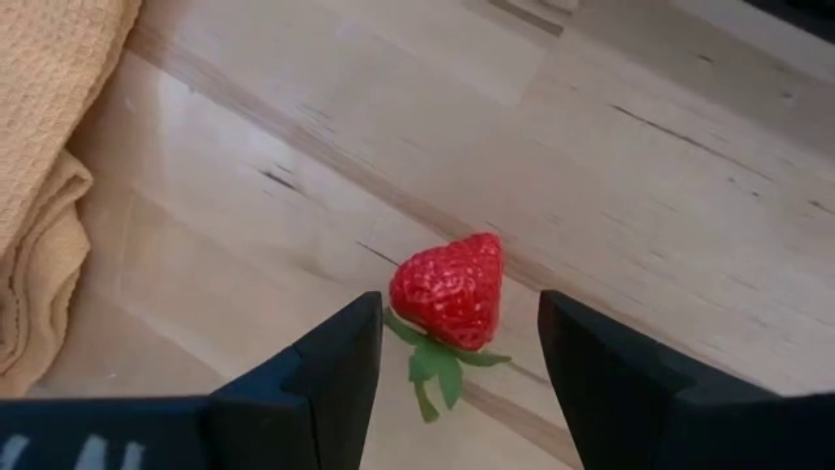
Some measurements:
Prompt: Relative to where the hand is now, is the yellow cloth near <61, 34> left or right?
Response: left

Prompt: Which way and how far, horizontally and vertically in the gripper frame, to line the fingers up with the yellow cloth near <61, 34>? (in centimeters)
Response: 12 to the left / 7 up

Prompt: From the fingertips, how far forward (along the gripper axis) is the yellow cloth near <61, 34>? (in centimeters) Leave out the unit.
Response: 5

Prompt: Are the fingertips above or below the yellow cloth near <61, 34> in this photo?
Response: below

